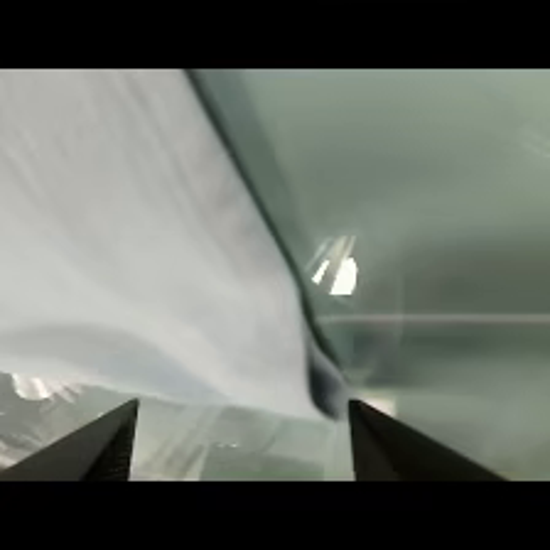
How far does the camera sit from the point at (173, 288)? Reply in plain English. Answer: It's 8.2 inches away.
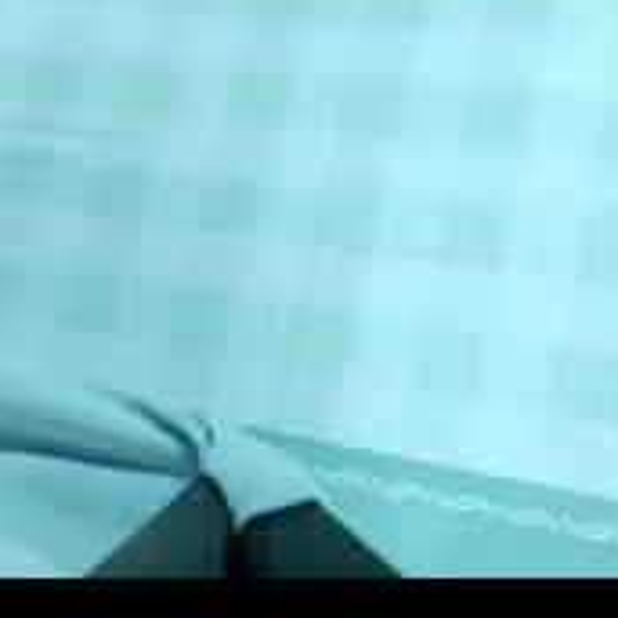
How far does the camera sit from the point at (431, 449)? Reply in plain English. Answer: It's 19.8 inches away.
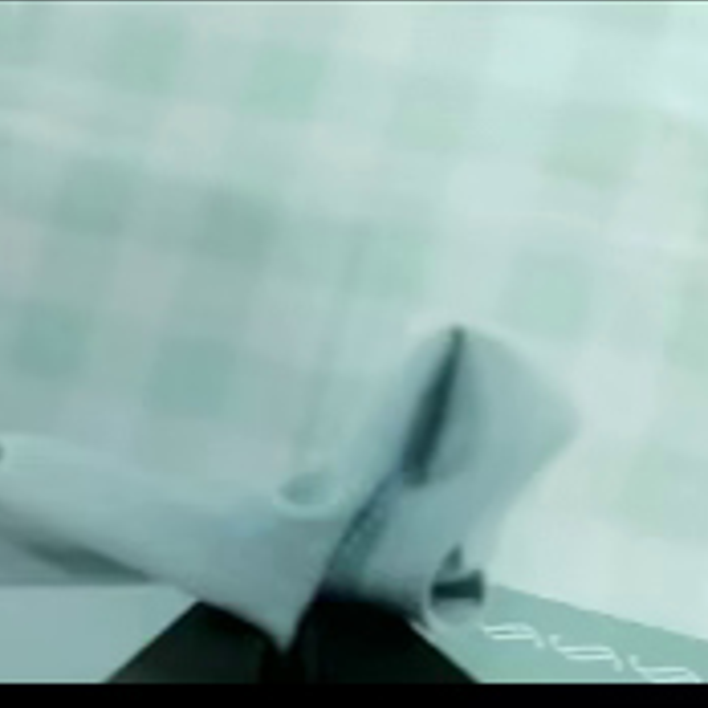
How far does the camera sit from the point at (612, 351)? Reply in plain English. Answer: It's 18.5 inches away.
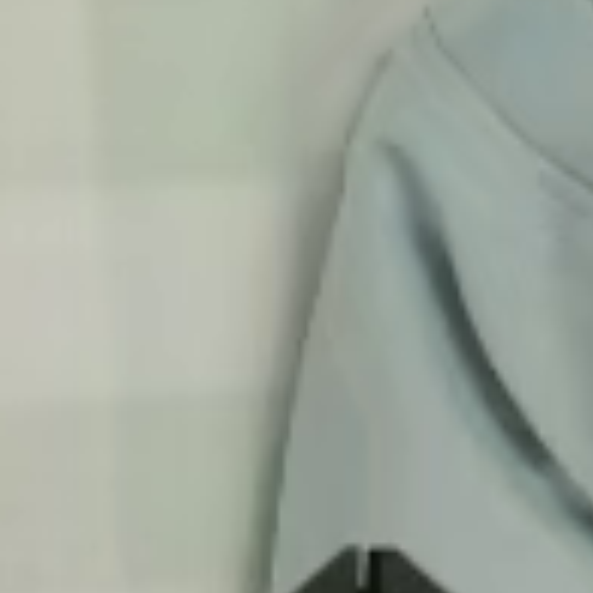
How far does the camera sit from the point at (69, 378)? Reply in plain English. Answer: It's 11.4 inches away.
